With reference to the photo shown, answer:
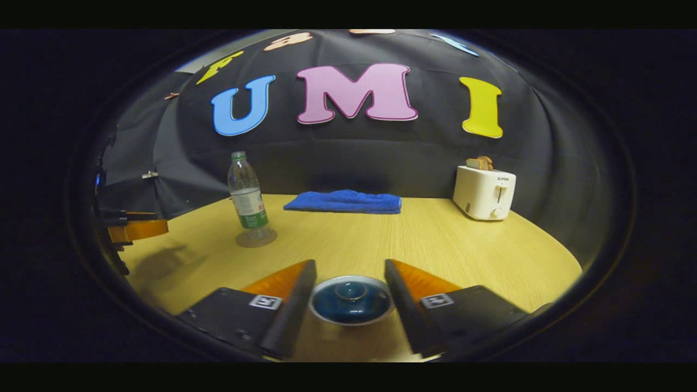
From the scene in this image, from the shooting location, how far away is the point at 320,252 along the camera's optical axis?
0.313 m

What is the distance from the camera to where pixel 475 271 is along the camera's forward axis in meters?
0.212

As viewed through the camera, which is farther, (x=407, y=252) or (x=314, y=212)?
(x=314, y=212)

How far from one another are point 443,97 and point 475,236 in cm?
49.3

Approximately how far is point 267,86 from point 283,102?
4.66 inches

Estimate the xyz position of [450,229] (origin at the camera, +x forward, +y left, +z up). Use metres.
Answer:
(0.372, -0.249, -0.081)

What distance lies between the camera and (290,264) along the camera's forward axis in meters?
0.272

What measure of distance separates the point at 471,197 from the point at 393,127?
35.0 centimetres

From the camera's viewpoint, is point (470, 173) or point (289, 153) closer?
point (470, 173)

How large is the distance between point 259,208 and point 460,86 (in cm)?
73.7

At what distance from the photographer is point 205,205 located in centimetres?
62.3

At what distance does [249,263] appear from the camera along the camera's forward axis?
26.3 cm

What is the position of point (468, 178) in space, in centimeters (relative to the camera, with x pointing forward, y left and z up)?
(45.5, -37.5, 8.0)

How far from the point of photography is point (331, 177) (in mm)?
633

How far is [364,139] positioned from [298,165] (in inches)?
10.47

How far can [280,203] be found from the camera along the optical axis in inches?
23.62

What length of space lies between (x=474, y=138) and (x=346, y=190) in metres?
0.523

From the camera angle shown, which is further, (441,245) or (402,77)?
(402,77)

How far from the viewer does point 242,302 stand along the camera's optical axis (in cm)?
6.1

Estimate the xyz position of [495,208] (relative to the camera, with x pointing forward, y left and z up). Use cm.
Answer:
(36.0, -40.9, -2.6)

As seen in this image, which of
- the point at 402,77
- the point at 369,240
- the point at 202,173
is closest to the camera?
the point at 369,240

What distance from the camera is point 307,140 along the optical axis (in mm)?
572

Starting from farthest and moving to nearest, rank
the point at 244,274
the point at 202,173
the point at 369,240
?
1. the point at 202,173
2. the point at 369,240
3. the point at 244,274
